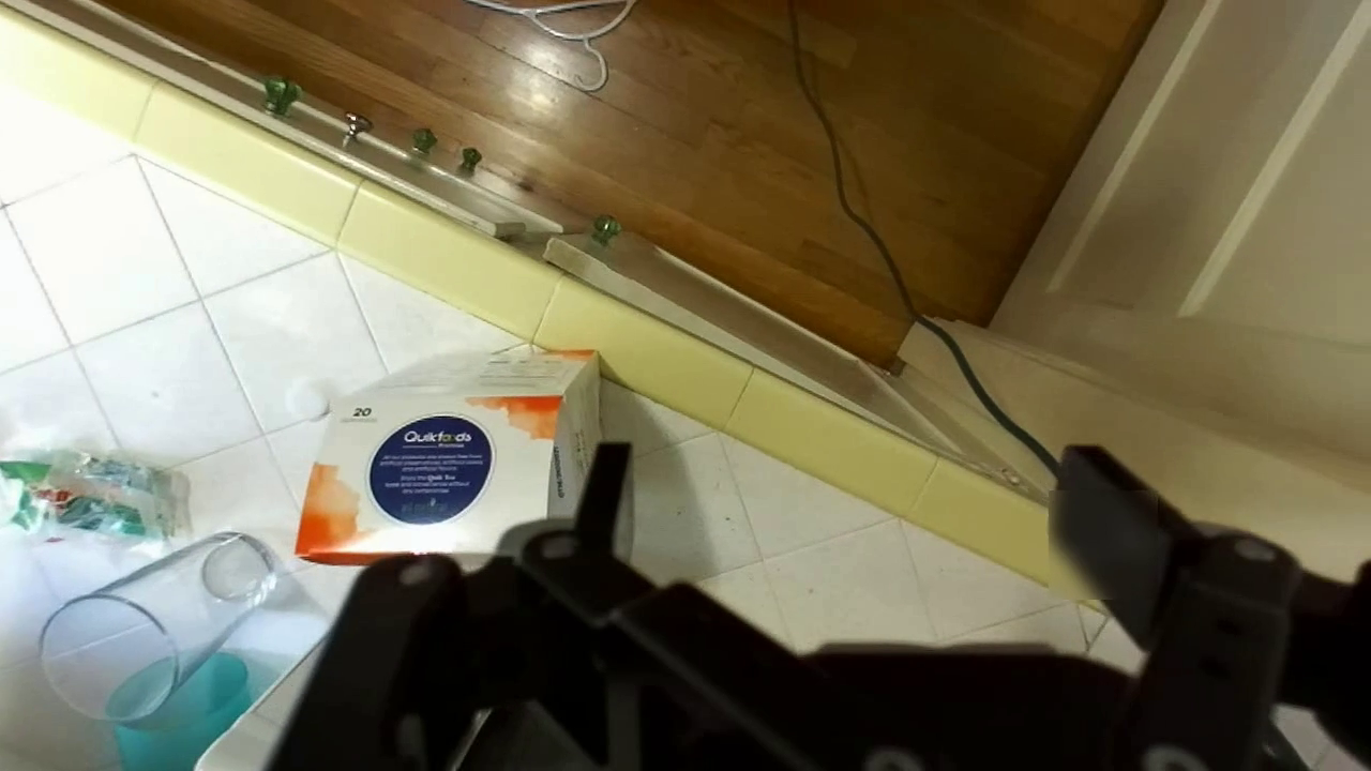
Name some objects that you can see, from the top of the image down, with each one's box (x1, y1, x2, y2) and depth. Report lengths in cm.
- white door: [992, 0, 1371, 460], 94.8 cm
- green glass knob: [265, 76, 302, 117], 68.6 cm
- white orange cardboard box: [296, 349, 600, 564], 42.5 cm
- clear plastic bag: [0, 451, 189, 542], 58.6 cm
- clear drinking glass: [41, 532, 278, 722], 48.9 cm
- teal plastic cup: [108, 652, 253, 771], 55.8 cm

